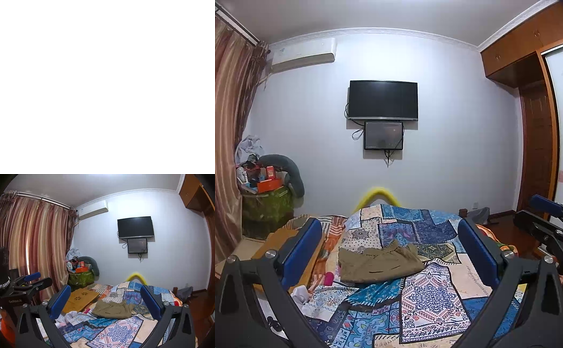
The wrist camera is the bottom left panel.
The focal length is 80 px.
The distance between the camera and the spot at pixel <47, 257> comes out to 1.4m.
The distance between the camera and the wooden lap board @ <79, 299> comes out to 0.8m.
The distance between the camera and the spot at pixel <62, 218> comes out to 1.8m.
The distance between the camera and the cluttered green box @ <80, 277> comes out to 1.6m.
